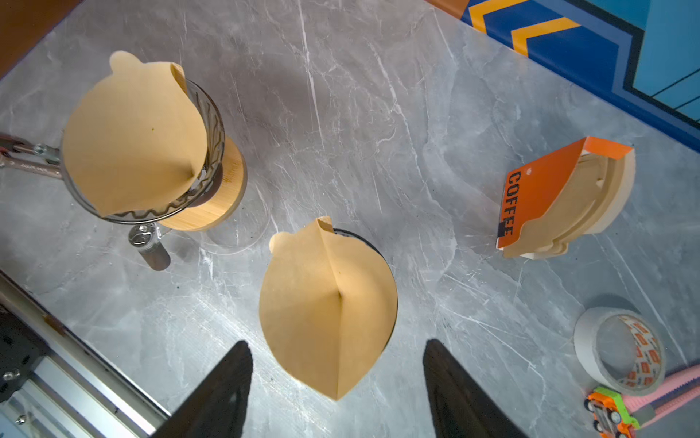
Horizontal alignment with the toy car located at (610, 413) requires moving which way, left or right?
right
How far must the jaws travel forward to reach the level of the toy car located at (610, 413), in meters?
0.092 meters
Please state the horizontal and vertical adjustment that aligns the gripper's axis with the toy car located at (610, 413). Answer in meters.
right: 0.314 meters, down: 0.237 meters
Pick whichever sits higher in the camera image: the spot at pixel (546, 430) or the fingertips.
the fingertips
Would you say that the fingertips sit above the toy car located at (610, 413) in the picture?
yes
